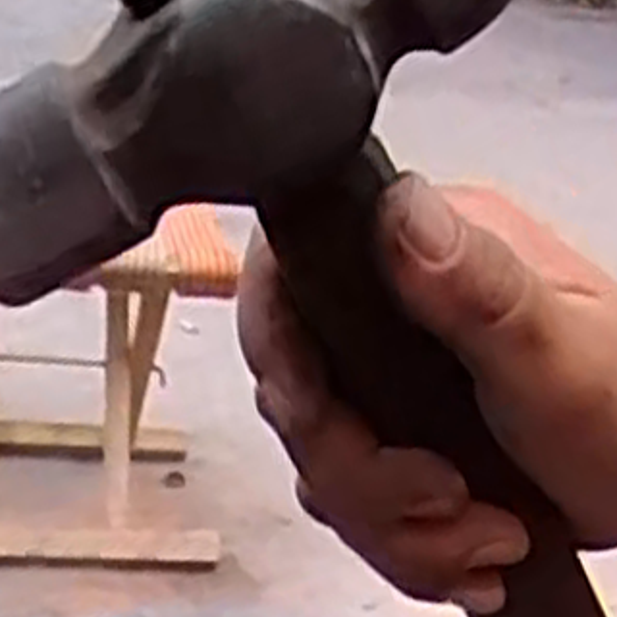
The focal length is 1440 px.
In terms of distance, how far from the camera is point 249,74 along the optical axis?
0.245 metres

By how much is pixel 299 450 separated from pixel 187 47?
9.7cm

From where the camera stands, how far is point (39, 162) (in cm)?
24.4

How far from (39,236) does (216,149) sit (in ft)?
0.112

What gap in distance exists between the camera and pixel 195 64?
24.0 centimetres

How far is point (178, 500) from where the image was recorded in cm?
139.7

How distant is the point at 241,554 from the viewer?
125.9cm

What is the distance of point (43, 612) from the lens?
113.2 centimetres

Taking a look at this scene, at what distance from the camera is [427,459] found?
0.979 feet

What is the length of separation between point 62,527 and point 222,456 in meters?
0.224

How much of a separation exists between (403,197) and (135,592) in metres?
0.952

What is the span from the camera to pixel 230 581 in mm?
1204

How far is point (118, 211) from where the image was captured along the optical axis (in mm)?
254

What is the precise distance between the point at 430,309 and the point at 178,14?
0.073 meters

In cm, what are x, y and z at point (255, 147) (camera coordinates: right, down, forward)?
(-0.9, -2.8, 25.6)

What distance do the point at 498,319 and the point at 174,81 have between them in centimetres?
7.9

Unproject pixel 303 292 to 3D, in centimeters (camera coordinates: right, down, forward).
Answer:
(-0.1, -0.3, 28.1)

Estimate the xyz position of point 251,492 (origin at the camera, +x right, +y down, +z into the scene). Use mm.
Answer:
(-54, 173, 1343)
